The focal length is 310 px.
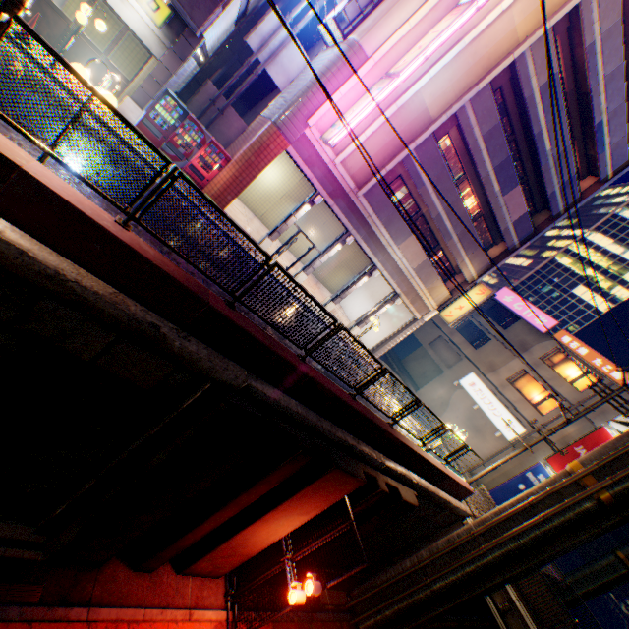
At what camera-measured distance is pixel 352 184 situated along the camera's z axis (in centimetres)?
1547

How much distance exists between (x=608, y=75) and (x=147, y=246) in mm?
22818

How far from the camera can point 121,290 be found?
5.16 meters

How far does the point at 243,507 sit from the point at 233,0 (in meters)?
16.5

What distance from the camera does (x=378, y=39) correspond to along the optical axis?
12664mm

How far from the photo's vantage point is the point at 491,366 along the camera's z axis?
2725 centimetres

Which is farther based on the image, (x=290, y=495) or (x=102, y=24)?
(x=102, y=24)

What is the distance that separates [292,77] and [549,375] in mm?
26941

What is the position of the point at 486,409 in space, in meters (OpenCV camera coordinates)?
(13.90, 7.64, 25.34)

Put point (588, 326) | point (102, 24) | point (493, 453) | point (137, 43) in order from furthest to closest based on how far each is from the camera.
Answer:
point (588, 326) → point (493, 453) → point (137, 43) → point (102, 24)

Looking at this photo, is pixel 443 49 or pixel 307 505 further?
pixel 443 49

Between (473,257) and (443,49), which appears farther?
(473,257)

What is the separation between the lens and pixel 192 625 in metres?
8.58

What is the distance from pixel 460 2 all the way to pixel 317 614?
2439cm

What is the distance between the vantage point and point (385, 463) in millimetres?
9914

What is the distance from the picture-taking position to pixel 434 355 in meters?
31.3

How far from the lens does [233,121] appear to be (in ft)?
56.3

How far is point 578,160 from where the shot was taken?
63.7ft

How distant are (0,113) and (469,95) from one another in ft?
55.3

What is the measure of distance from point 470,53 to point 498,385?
2283cm

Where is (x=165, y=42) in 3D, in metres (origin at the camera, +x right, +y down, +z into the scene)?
(-5.29, -9.65, 11.17)

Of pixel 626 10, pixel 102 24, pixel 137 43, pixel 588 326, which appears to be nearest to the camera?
pixel 102 24

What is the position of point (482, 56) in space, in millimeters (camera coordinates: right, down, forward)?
(7401, -11395, 13891)
